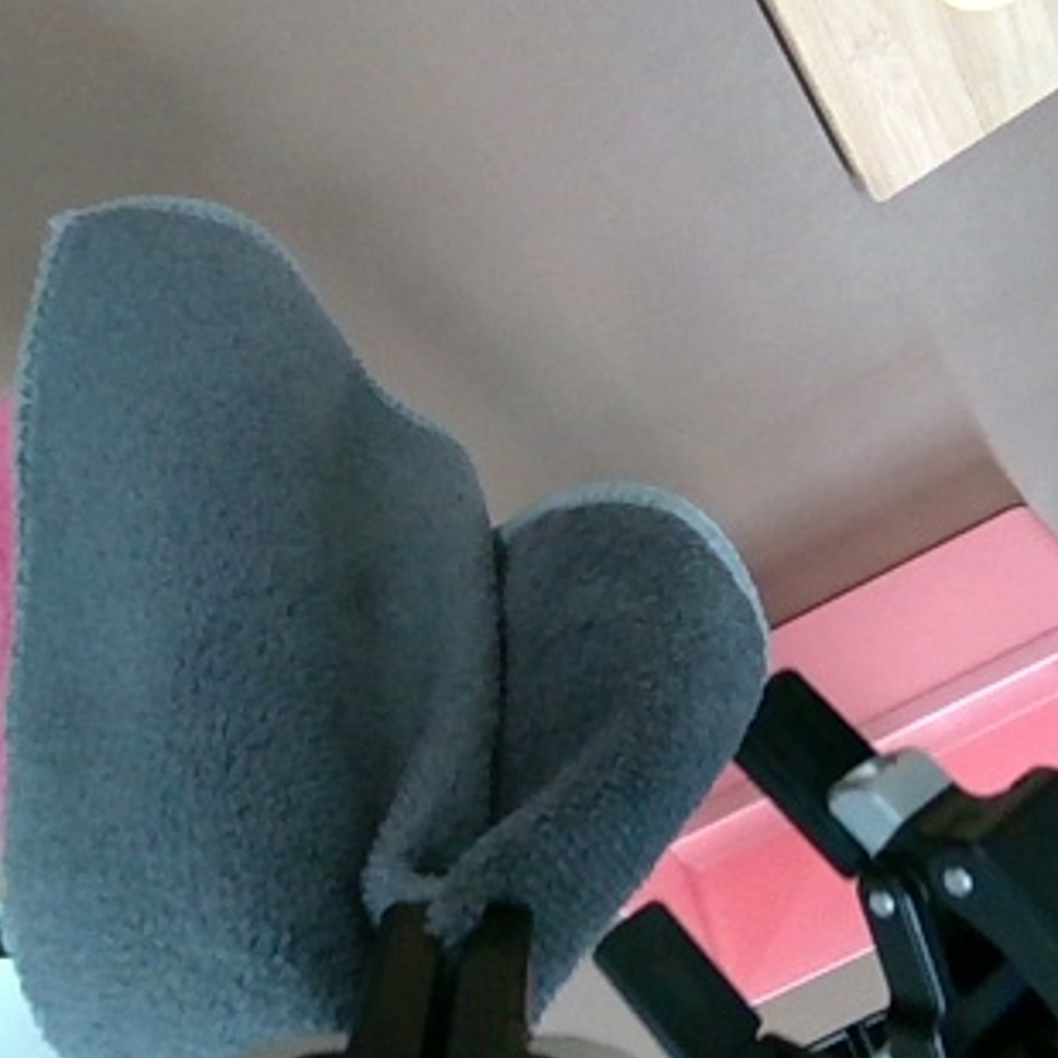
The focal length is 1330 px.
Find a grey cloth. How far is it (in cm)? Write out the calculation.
Pixel: (309, 696)
Edges: (17, 648), (763, 673)
Apparent span = √((763 − 17)² + (673 − 648)²) = 746 px
Physical span ≈ 9.8 cm
Distance = focal length × physical span ÷ apparent span = 1330 × 9.8 ÷ 746 = 17.5 cm
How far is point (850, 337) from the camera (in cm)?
64.2
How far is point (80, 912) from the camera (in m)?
0.160
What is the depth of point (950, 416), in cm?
70.1
